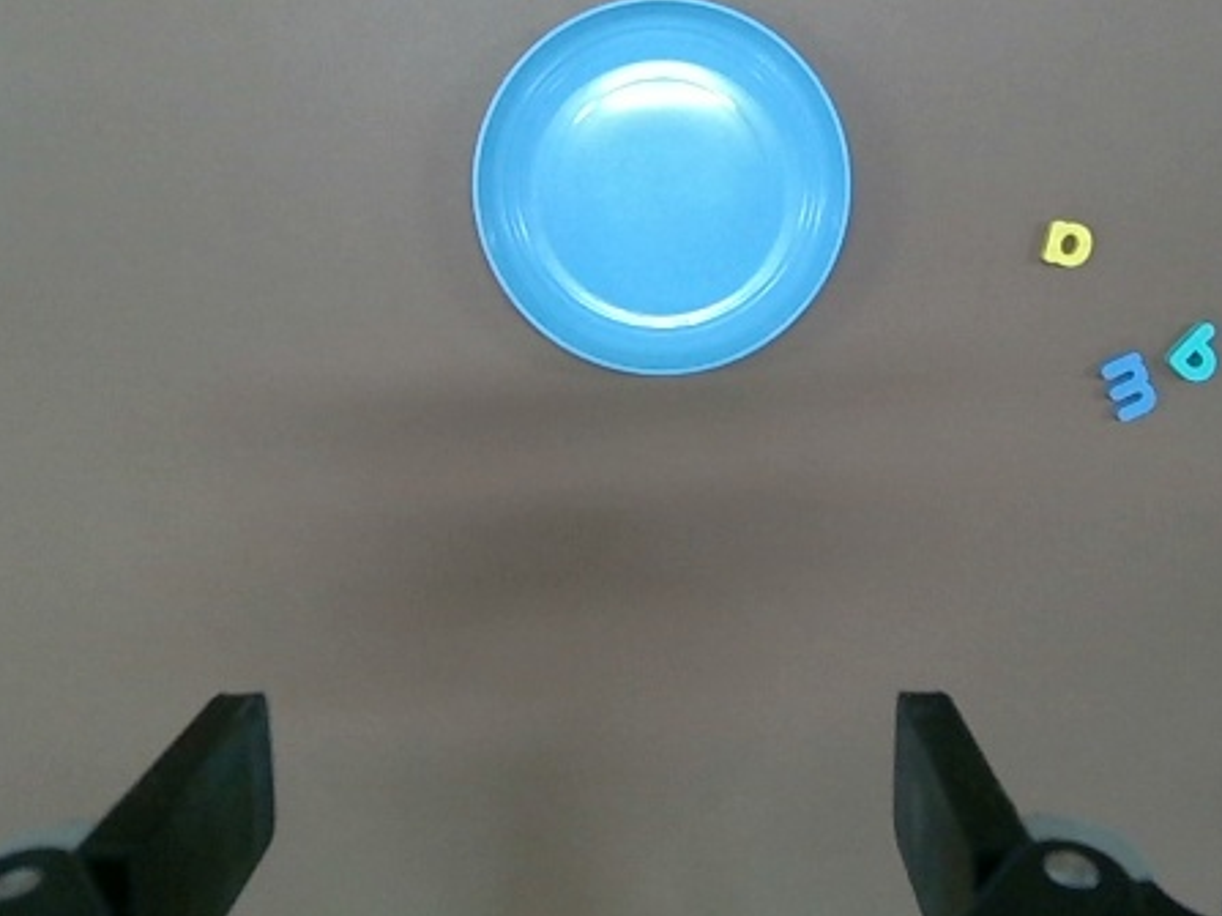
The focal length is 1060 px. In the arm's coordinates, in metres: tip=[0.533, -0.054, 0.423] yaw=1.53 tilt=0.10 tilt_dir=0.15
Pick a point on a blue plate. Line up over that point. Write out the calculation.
Blue plate: pixel (660, 151)
Where the gripper would land: (619, 284)
Offset right in the image ≈ 0.024 m
Offset up in the image ≈ 0.071 m
Image right, in the arm's axes = (cos(yaw), sin(yaw)) = (cos(1.53), sin(1.53)) = (0.041, 0.999)
Image up, in the arm's axes = (-sin(yaw), cos(yaw)) = (-0.999, 0.041)
Move = offset right × image right + offset up × image up = 0.024 × (0.041, 0.999) + 0.071 × (-0.999, 0.041) = (-0.070, 0.027) m
Goal = tip + move = (0.533, -0.054) + (-0.070, 0.027) = (0.463, -0.027) m
Distance to move = √((-0.070)² + 0.027²) = 0.075 m
Already lined up (within 0.02 m)? 0.075 ≥ 0.02, so no
